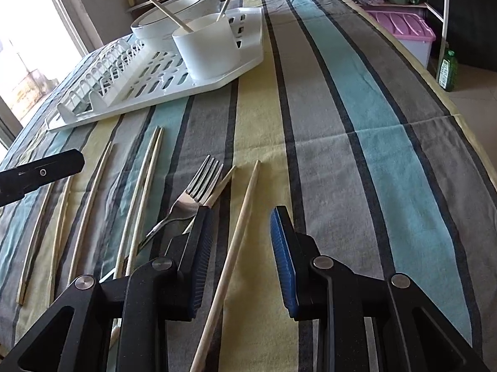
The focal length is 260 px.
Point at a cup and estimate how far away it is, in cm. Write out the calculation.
Location: (210, 52)
Opposite edges: (182, 57), (234, 37)
Size in pixels = √((234 - 182)² + (57 - 37)²) = 56 px
Physical size ≈ 6.3 cm
Distance = focal length × physical size / size in pixels = 260 × 6.3 / 56 = 29.2 cm
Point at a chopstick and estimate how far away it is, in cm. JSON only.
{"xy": [216, 306], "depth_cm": 13.2}
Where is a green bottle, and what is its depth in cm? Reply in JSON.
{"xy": [450, 65], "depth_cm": 98.0}
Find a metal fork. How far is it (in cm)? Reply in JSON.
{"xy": [195, 194], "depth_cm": 19.5}
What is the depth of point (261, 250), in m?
0.154
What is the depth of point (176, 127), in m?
0.263
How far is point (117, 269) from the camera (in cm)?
16.0
